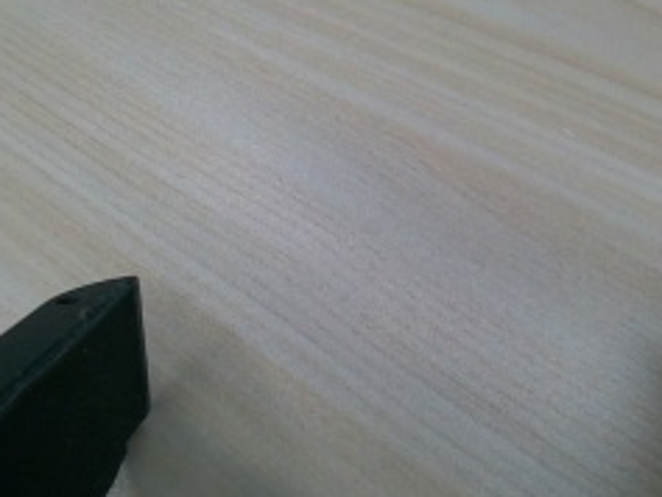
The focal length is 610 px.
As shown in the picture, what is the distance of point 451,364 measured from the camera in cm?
10.3

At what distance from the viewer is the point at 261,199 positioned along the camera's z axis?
12.0cm

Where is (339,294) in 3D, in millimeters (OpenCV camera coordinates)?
(2, 8, 110)

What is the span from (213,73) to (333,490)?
0.297 ft

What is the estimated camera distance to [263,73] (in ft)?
0.443

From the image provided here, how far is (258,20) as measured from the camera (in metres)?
0.143

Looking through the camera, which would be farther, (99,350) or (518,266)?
(518,266)

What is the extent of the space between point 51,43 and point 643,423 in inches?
5.72

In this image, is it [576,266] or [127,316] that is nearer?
[127,316]

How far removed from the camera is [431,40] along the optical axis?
0.451ft

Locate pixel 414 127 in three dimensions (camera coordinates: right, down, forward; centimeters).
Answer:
(1.8, -2.5, 12.6)

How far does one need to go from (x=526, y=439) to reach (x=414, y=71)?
0.081 metres

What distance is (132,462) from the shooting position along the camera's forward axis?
9.9 centimetres

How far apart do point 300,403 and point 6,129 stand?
0.086 meters

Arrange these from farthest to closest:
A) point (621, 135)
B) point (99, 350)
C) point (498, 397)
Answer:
point (621, 135) → point (498, 397) → point (99, 350)

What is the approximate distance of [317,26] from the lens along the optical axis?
141 millimetres

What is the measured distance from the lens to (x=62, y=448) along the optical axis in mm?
65

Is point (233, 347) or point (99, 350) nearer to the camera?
point (99, 350)

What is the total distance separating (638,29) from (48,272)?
137mm

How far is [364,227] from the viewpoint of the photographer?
0.116 m

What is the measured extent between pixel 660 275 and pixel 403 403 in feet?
0.176

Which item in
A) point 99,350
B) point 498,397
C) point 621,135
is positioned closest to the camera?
point 99,350

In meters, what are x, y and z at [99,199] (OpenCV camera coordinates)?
(-0.045, -0.010, 0.122)
